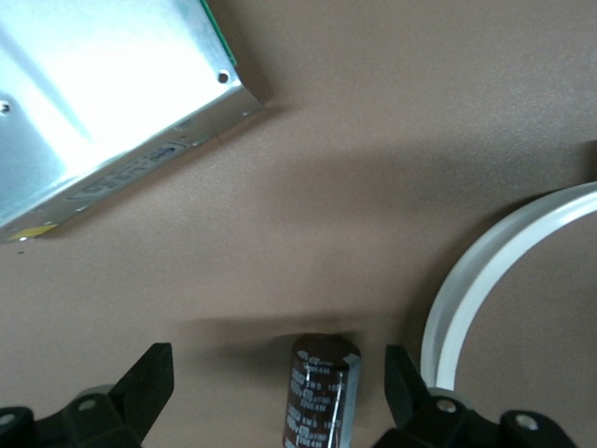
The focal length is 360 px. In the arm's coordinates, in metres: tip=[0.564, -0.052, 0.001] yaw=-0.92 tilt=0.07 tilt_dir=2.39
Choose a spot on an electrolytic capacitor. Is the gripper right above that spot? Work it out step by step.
Electrolytic capacitor: at (319, 393)
Going straight down, the gripper lands at: (281, 355)
Offset right in the picture ≈ 0.020 m
Offset up in the picture ≈ -0.002 m
Picture right, in the arm's axes = (cos(yaw), sin(yaw)) = (cos(-0.92), sin(-0.92)) = (0.606, -0.796)
Picture up, in the arm's axes = (-sin(yaw), cos(yaw)) = (0.796, 0.606)
Move = offset right × picture right + offset up × picture up = 0.020 × (0.606, -0.796) + (-0.002) × (0.796, 0.606) = (0.011, -0.017) m
Target = tip + move = (0.564, -0.052) + (0.011, -0.017) = (0.575, -0.069) m
Length of the move = √(0.011² + (-0.017)²) = 0.02025 m
Lined up (within 0.02 m)? 0.02025 ≥ 0.02, so no
